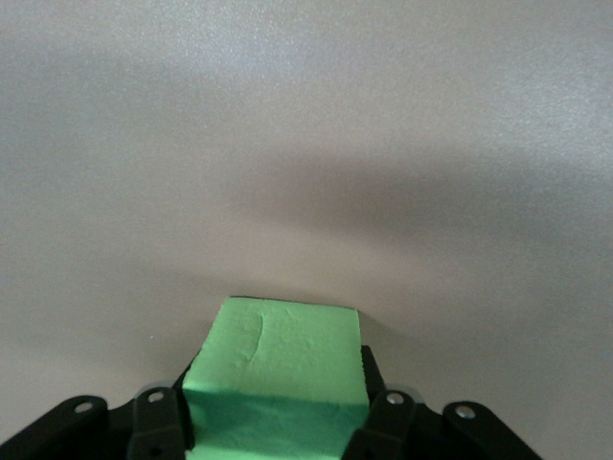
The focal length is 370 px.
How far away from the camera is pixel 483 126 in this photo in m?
0.139

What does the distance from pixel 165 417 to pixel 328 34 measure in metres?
0.135

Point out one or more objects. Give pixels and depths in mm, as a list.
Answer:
- green block (277,355): 131 mm

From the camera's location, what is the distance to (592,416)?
176 millimetres

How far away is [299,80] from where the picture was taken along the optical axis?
139 millimetres

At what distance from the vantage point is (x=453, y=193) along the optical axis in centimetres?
14.8

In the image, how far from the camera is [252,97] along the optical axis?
14.2 cm

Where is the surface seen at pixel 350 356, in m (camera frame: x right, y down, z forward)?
(0.015, 0.045, 0.135)

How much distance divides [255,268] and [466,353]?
104 millimetres

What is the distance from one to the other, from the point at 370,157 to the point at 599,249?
101 mm

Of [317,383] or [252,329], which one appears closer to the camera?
[317,383]

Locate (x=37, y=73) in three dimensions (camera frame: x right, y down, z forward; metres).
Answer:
(-0.108, -0.064, 0.146)

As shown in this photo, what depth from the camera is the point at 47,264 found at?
0.173 meters

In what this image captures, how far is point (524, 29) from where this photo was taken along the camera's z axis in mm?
128

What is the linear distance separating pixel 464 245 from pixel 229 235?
0.099 meters

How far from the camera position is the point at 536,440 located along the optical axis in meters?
0.183

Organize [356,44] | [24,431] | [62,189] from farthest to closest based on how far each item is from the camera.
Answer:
[62,189], [356,44], [24,431]

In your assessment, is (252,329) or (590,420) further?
(590,420)
